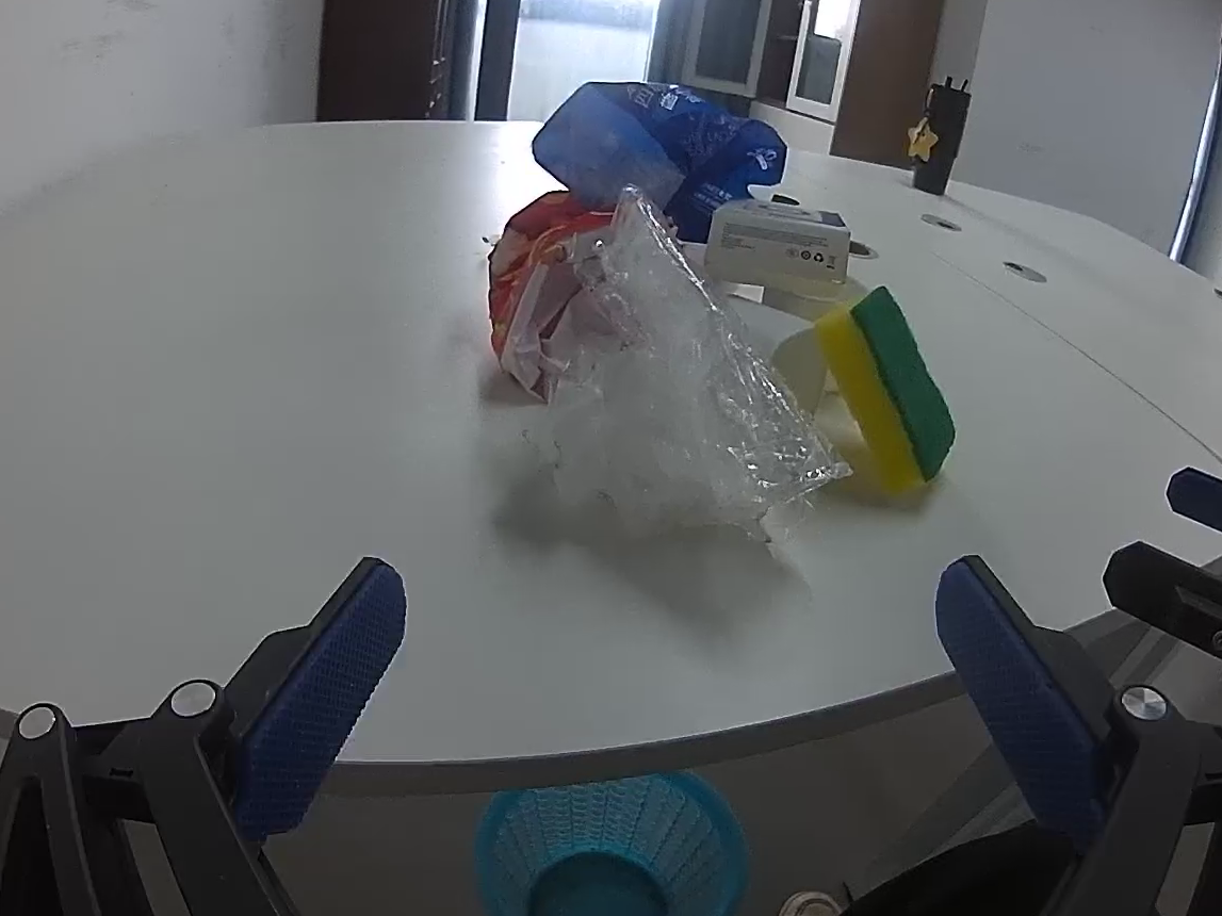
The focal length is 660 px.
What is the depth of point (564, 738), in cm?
16.9
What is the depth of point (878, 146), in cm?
248.5
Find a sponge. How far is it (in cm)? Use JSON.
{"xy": [872, 350], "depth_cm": 29.1}
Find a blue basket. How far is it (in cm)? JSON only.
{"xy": [611, 880], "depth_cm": 69.1}
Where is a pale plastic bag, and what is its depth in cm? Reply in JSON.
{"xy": [675, 423], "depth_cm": 23.7}
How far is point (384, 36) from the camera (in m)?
2.014
